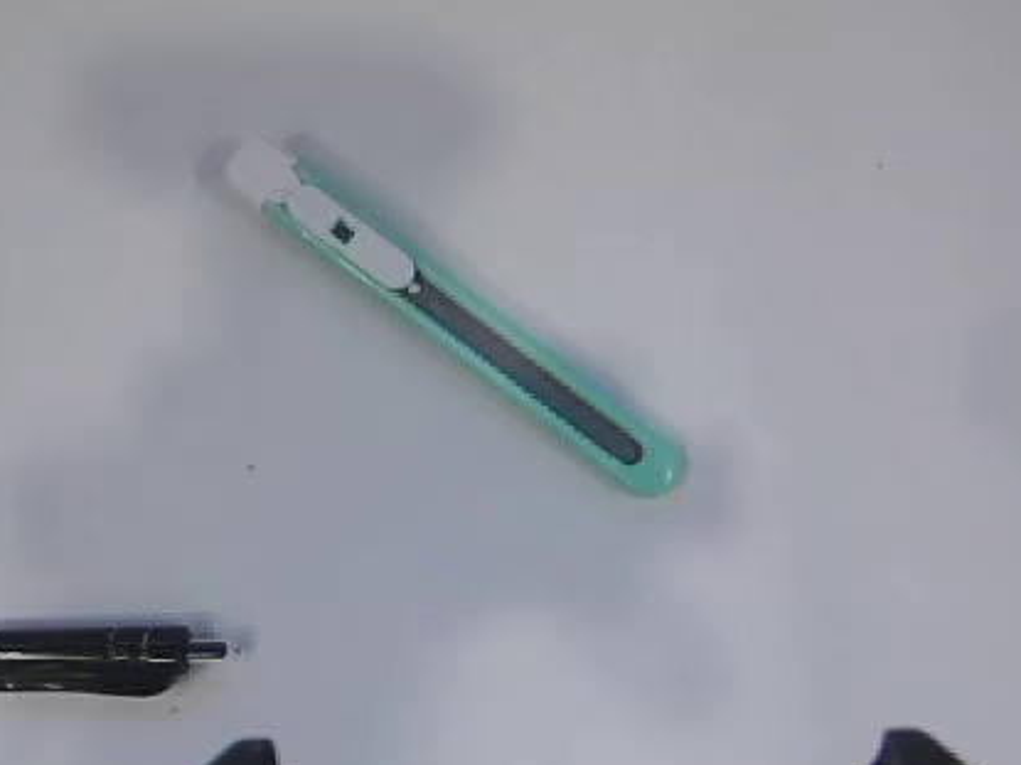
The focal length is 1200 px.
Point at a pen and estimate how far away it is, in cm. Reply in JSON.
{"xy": [92, 660], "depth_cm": 27.5}
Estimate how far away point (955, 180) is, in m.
0.301
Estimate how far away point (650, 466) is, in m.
0.286
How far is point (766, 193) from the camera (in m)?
0.299
